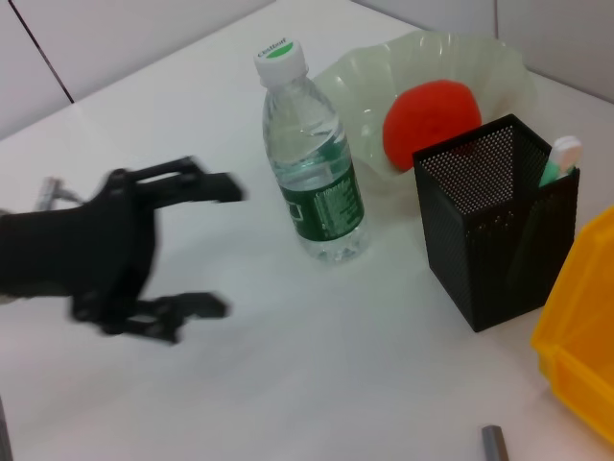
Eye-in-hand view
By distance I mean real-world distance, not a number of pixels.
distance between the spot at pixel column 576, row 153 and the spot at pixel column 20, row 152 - 68.6 cm
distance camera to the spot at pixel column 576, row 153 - 31.7 cm
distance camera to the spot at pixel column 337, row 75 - 59.9 cm
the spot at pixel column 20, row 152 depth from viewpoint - 75.9 cm
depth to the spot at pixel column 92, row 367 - 46.4 cm
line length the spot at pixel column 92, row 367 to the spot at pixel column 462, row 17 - 51.3 cm
